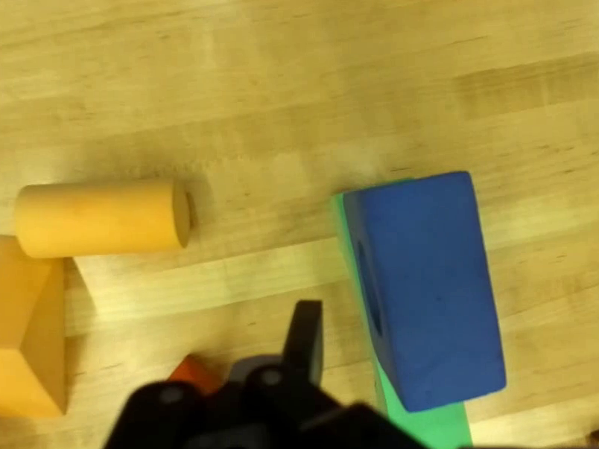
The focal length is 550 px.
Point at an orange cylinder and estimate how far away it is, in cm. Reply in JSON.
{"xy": [90, 218], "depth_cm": 26.7}
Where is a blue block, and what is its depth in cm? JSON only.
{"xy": [414, 229], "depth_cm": 17.2}
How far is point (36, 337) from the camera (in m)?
0.274
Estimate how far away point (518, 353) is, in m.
0.343
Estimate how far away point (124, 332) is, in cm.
31.1
